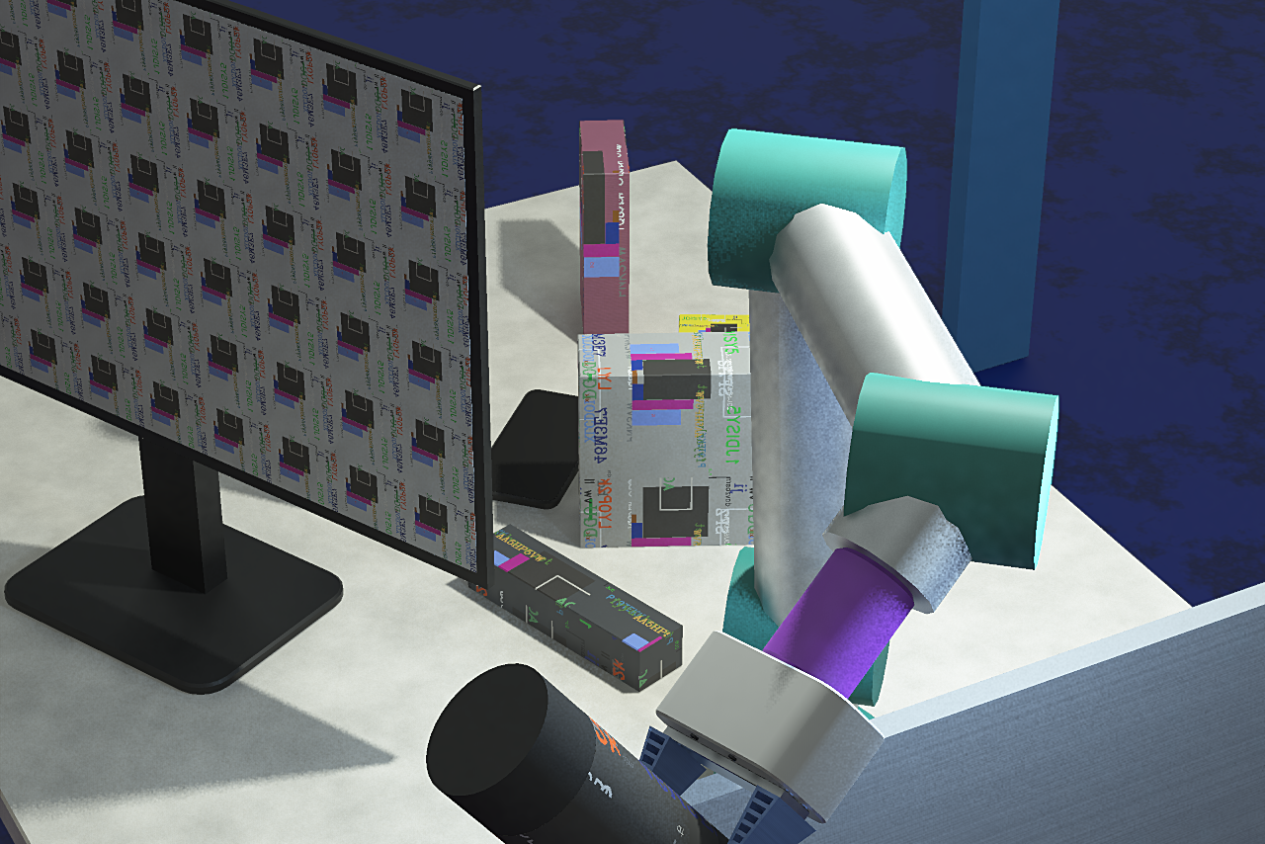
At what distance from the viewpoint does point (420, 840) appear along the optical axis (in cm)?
206.1

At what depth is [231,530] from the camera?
7.713 feet

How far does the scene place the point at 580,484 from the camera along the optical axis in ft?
7.60

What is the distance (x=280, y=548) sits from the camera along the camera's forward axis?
2.35m

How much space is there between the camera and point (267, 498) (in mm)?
2405

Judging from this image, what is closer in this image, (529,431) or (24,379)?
(24,379)

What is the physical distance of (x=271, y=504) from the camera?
239.8 centimetres

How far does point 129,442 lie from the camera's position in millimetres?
2472

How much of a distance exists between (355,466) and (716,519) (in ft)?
1.19

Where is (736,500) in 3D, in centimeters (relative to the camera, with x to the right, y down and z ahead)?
(8.1, 6.1, 233.0)

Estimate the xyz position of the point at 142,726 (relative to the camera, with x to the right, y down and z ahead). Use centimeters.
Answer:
(-35.1, 21.9, 216.3)

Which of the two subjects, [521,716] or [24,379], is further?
[24,379]

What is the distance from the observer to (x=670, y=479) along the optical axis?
231.7 centimetres

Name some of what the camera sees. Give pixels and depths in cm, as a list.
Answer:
- box (604,227): 253.1 cm
- phone (537,451): 244.9 cm

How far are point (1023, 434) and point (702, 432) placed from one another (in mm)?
725

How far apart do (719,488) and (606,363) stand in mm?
137

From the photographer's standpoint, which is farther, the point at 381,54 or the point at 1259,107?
the point at 1259,107

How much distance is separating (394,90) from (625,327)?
715 mm
